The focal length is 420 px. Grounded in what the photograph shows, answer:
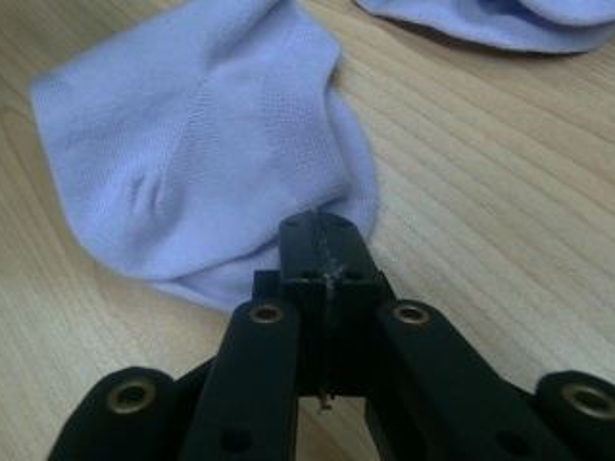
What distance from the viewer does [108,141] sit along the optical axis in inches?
4.21

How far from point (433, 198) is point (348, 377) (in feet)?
0.204

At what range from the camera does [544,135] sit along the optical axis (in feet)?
0.423

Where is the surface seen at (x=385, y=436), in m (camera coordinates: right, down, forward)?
(0.013, 0.034, 0.070)

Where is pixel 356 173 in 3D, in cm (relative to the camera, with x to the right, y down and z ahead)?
(1.3, -1.5, 11.2)

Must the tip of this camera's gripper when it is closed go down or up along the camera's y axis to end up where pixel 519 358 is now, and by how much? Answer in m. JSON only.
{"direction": "down", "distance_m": 0.022}

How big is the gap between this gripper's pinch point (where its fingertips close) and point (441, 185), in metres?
0.046

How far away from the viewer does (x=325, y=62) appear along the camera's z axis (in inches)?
4.69

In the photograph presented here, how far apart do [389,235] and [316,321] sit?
47 millimetres

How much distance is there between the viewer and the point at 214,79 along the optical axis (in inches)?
4.56

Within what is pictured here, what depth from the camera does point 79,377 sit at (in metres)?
0.103

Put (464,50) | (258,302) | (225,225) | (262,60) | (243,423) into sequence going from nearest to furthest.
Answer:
(243,423) < (258,302) < (225,225) < (262,60) < (464,50)

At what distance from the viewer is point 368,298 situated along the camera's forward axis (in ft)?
0.251

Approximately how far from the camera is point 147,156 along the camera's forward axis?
104 mm

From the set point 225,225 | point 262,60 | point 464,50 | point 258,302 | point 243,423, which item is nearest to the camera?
point 243,423

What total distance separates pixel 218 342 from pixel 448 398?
6.5 cm

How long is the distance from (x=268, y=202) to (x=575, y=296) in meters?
0.081

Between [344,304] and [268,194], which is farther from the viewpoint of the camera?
[268,194]

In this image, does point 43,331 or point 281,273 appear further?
point 43,331

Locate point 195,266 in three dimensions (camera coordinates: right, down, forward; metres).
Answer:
(-0.026, 0.008, 0.095)

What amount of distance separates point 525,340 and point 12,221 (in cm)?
14.8

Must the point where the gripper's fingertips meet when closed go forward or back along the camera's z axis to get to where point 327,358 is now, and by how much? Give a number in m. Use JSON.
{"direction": "back", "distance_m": 0.034}

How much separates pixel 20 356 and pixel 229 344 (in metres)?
0.080

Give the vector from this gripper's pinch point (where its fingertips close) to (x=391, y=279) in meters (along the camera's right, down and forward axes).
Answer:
(0.023, 0.004, 0.000)

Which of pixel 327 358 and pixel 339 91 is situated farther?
pixel 339 91

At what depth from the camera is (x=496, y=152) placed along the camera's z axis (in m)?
0.127

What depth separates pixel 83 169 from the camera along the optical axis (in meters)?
0.104
